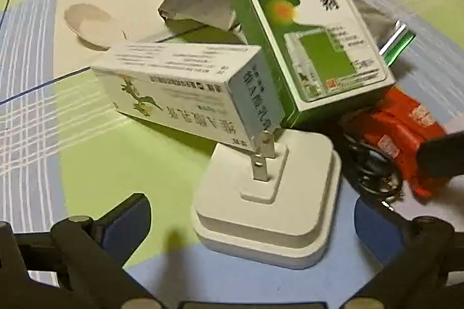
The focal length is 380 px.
Q: Please work out how wide the cardboard box near (213, 92) is.
[1] 8.6cm [2] 4.4cm [3] 16.6cm [4] 32.3cm
A: [2]
Q: which is deeper the green spray box near (292, 7) or the cardboard box near (213, 92)
[1] the green spray box [2] the cardboard box
A: [1]
